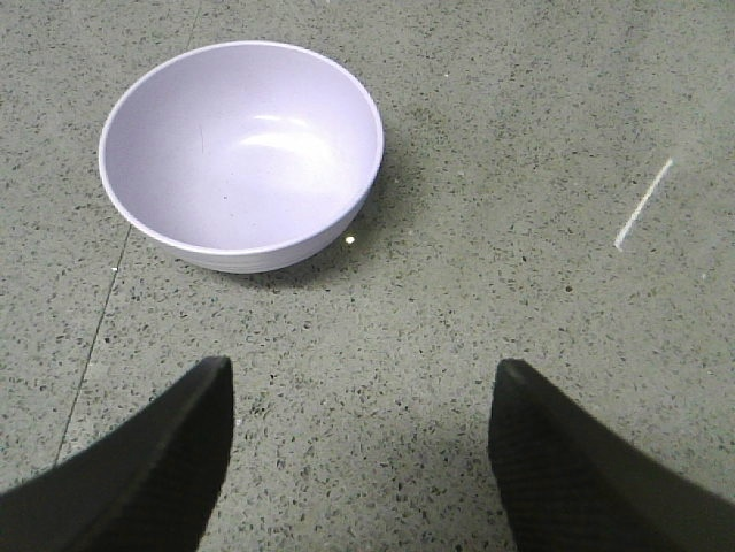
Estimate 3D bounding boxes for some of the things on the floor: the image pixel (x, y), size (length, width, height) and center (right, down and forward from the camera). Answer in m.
1. light purple bowl: [240, 156], [0.130, 0.128, 0.058], [-0.059, -0.052, 0.295] m

